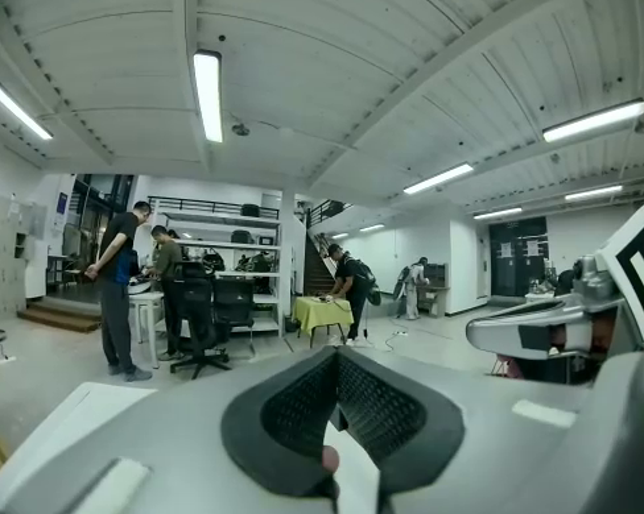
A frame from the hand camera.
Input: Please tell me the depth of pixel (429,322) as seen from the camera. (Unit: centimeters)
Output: approx. 377 cm
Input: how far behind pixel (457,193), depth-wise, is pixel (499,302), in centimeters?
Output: approx. 101 cm
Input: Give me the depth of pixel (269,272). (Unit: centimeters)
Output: approx. 331 cm
